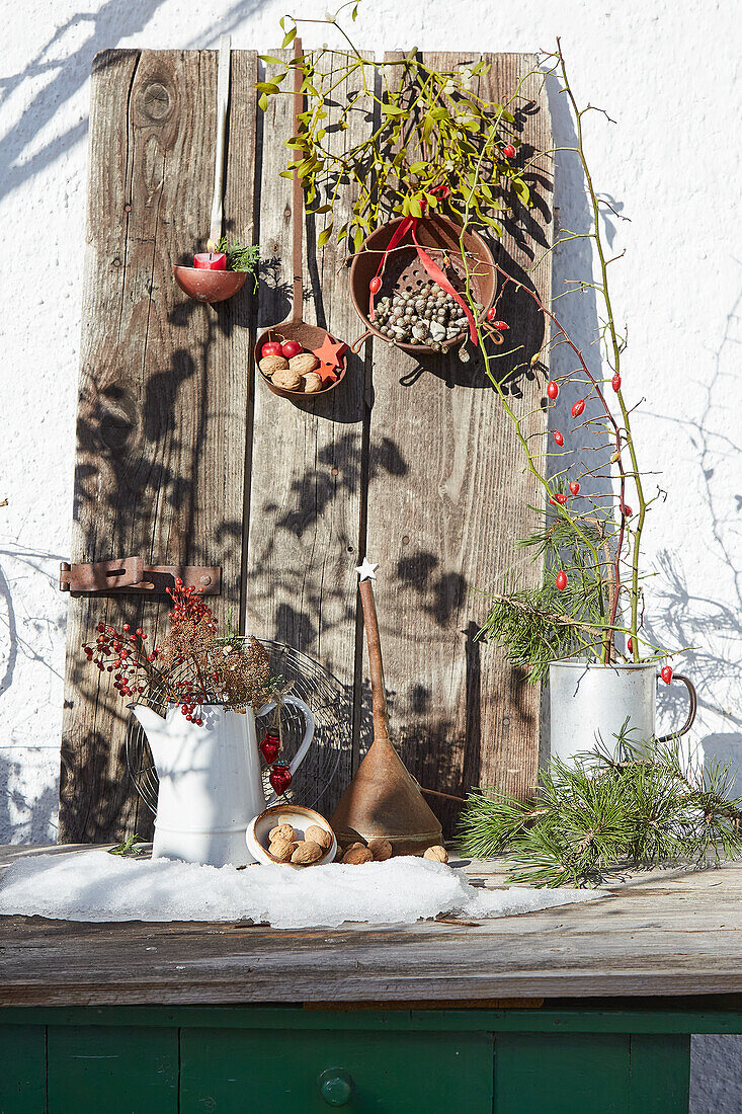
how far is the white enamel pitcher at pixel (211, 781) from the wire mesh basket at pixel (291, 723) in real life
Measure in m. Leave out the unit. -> 0.225
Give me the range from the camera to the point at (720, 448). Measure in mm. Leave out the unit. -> 1988
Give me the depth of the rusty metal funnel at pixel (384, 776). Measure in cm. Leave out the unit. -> 176.1
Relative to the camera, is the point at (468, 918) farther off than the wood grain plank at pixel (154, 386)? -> nope
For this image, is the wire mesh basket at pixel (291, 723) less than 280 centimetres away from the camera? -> yep
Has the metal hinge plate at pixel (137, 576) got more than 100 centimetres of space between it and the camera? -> yep
